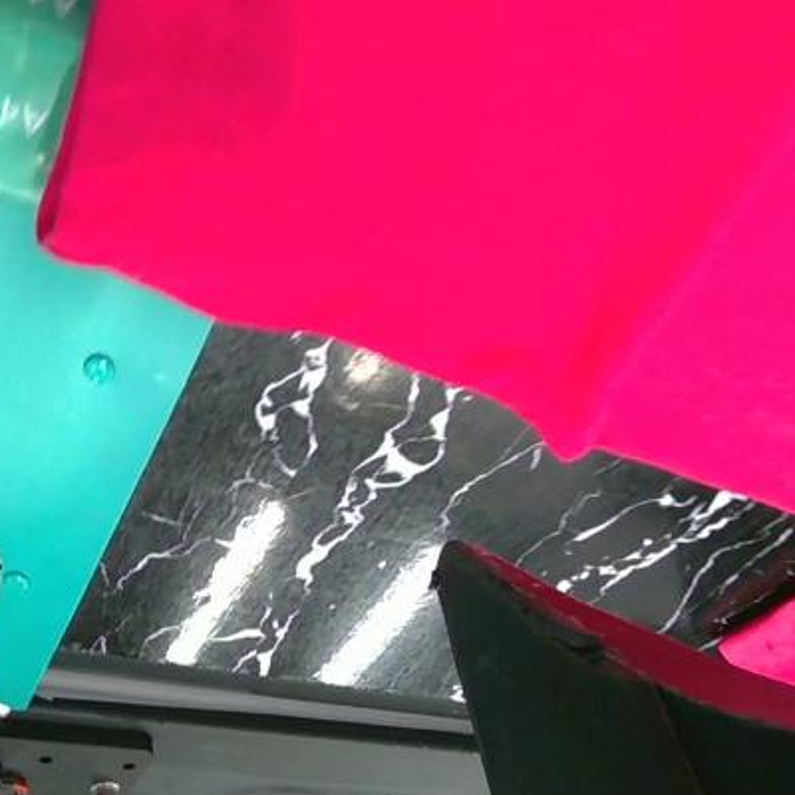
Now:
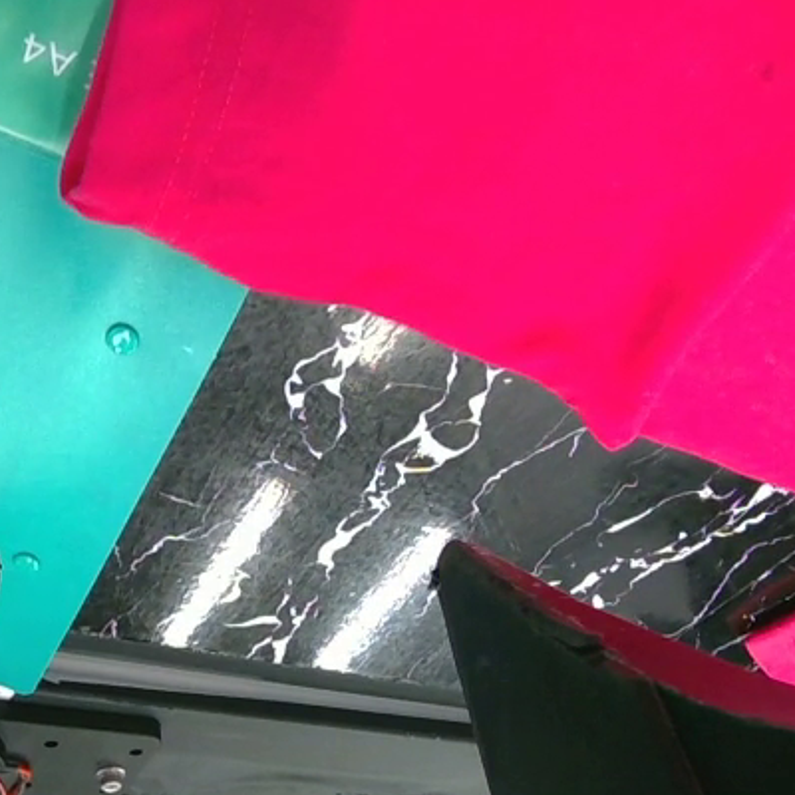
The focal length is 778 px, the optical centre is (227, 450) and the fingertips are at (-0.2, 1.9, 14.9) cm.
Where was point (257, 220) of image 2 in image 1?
[218, 257]
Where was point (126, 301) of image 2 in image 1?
[101, 334]
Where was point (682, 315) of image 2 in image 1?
[623, 332]
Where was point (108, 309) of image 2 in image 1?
[85, 341]
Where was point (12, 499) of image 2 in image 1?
[1, 521]
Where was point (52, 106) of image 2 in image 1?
[27, 161]
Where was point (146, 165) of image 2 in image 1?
[113, 212]
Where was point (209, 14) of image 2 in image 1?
[166, 77]
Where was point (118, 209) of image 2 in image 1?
[90, 251]
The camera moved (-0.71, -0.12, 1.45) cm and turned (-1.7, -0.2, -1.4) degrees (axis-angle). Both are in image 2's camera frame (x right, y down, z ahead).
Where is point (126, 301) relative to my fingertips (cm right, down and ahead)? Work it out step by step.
Same point in image 1: (101, 334)
Lens distortion: small
Corrected for the turn = (101, 334) rotated by (1.7, 0.2, 1.4) degrees = (106, 307)
Shift in x = 106 − 126 = -20 px
Pixels from centre = 106 − 227 = -121 px
Depth = (focal length × move right − pixels from centre × move ahead) / shift = (778 × (-0.71) − (-121) × 1.45) / (-20) = (-552.38 − (-175.45)) / (-20) = -376.93 / (-20) = 18.8 cm
Right of the camera = (x − centre x) × depth / focal length = (126 − 227) × 18.8 / 778 = -2.4 cm
Down from the camera = (y − centre y) × depth / focal length = (301 − 450) × 18.8 / 778 = -3.6 cm
From the fingertips = (right, down, depth) − fingertips = (-2.4, -3.6, 18.8) − (-0.2, 1.9, 14.9) = (-2.2, -5.5, 3.9) cm
Would closing now pinch that exact spot? no
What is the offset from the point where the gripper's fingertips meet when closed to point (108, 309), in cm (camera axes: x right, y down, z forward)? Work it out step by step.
Same point in image 1: (85, 341)
Lens distortion: small
Corrected for the turn = (85, 341) rotated by (1.7, 0.2, 1.4) degrees = (90, 314)
Shift in x = 90 − 108 = -18 px
Pixels from centre = 90 − 227 = -137 px
Depth = (focal length × move right − pixels from centre × move ahead) / shift = (778 × (-0.71) − (-137) × 1.45) / (-18) = (-552.38 − (-198.65)) / (-18) = -353.73 / (-18) = 19.7 cm
Right of the camera = (x − centre x) × depth / focal length = (108 − 227) × 19.7 / 778 = -3.0 cm
Down from the camera = (y − centre y) × depth / focal length = (309 − 450) × 19.7 / 778 = -3.6 cm
From the fingertips = (right, down, depth) − fingertips = (-3.0, -3.6, 19.7) − (-0.2, 1.9, 14.9) = (-2.8, -5.5, 4.8) cm
Would closing now pinch that exact spot? no
